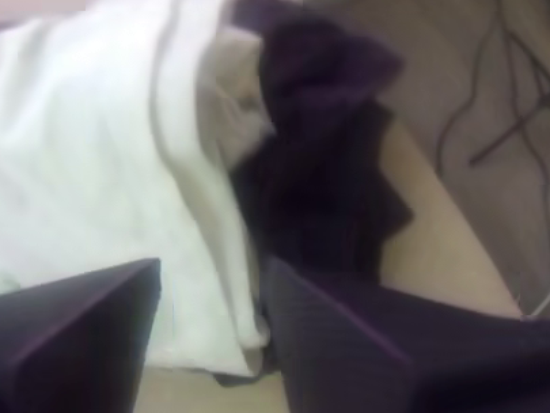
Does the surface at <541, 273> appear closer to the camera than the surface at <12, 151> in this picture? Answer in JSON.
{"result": false}
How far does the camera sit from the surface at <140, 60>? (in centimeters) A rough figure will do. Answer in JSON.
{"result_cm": 14}
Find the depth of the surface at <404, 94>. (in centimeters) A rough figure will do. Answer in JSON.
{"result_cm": 118}
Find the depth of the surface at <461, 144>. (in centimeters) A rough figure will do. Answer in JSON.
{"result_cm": 116}
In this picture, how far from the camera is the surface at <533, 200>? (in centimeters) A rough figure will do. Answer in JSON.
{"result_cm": 113}
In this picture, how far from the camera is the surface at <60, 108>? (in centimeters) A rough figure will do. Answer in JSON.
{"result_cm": 15}
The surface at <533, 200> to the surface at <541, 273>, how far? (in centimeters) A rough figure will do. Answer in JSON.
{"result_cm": 20}
